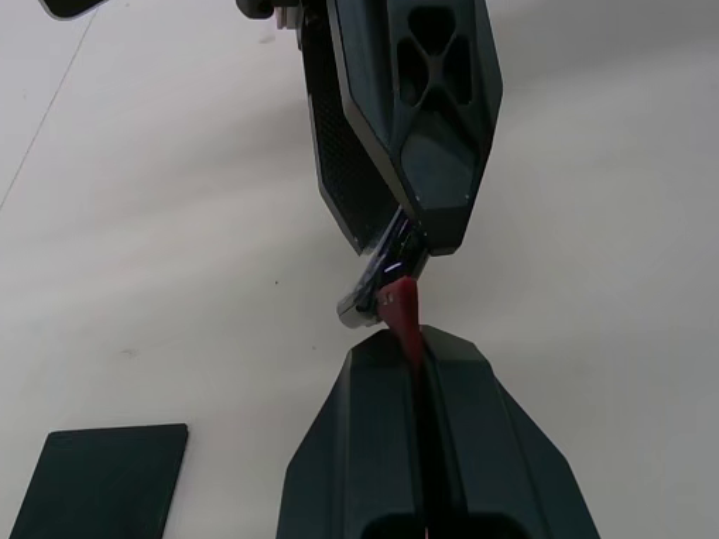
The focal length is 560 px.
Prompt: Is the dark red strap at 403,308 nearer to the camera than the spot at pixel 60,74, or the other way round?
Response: The dark red strap at 403,308 is in front.

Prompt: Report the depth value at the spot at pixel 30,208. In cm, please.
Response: About 29.9 cm.

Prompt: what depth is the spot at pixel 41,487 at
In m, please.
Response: The spot at pixel 41,487 sits about 0.181 m away.

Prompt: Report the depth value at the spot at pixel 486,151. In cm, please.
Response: Roughly 9.4 cm.

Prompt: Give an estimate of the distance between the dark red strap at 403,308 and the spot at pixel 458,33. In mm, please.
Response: Around 47 mm.

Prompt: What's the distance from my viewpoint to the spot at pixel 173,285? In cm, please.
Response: It's 22.3 cm away.

